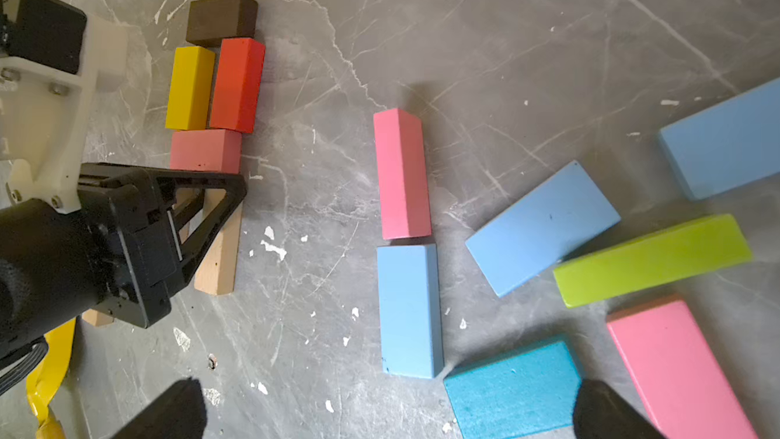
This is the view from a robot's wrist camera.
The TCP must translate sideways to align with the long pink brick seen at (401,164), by 9 mm right.
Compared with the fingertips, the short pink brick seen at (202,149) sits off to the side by 130 mm left.
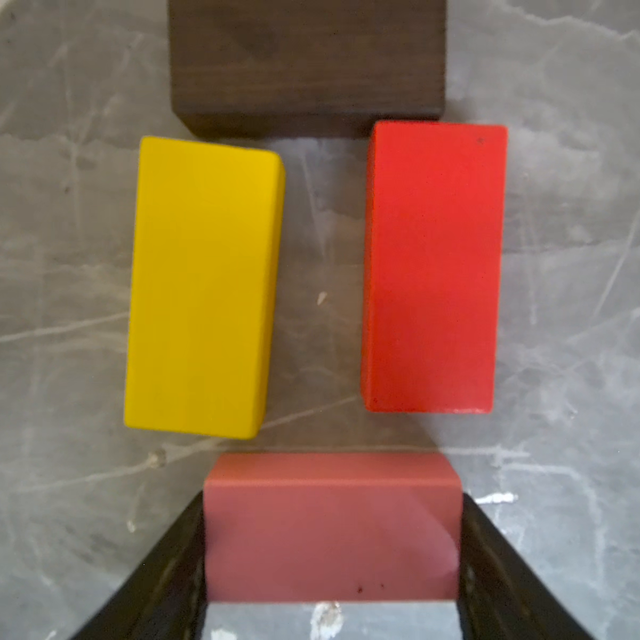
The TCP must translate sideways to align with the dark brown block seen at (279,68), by 10 mm left.
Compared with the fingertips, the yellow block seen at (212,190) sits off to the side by 25 mm left.
